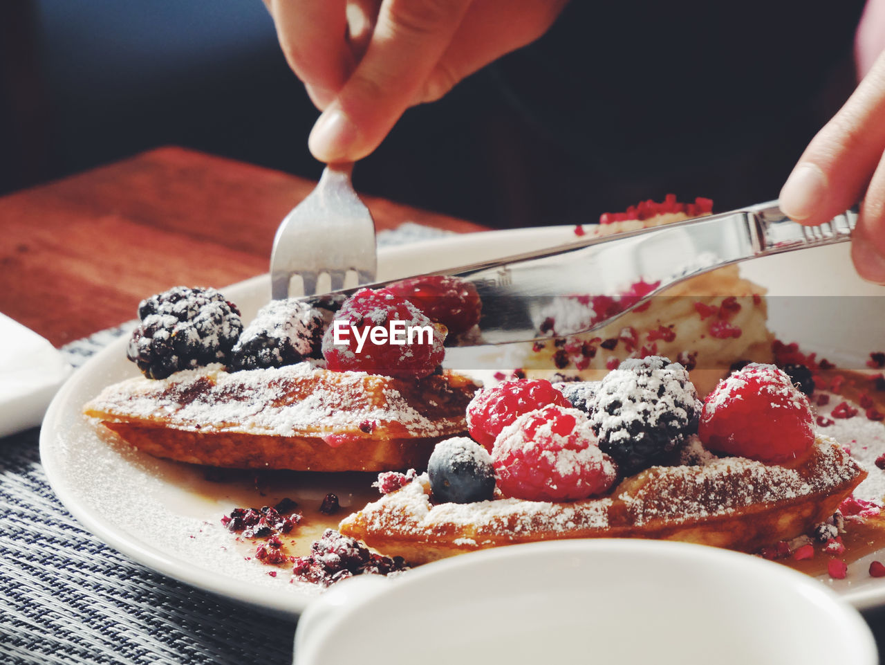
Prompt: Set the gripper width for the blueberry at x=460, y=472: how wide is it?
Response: 15 millimeters

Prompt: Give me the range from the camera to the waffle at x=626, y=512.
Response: 277 millimeters

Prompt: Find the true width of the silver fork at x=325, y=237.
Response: 28 millimeters

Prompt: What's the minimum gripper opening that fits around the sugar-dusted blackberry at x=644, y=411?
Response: 21 millimeters

